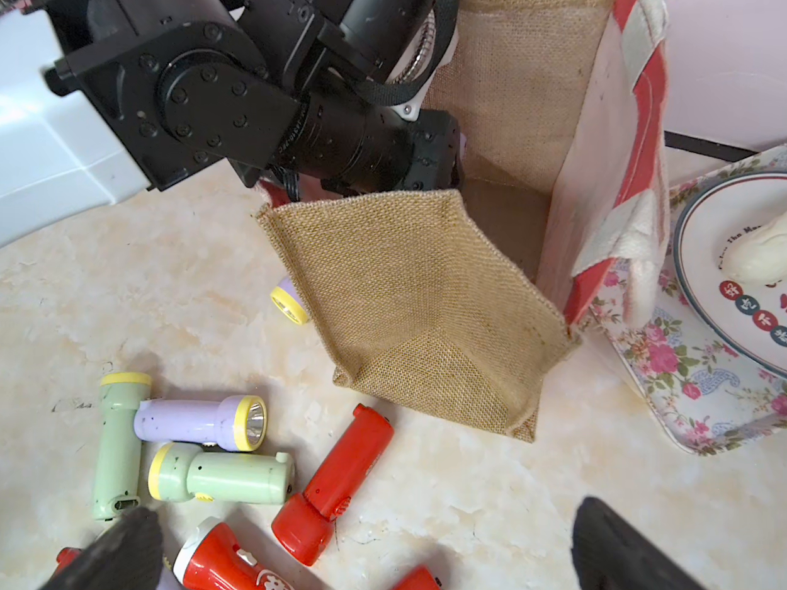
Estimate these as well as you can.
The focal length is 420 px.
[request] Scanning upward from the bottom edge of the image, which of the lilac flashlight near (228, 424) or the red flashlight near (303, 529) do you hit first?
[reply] the red flashlight
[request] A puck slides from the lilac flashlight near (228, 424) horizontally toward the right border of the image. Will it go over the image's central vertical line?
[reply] yes
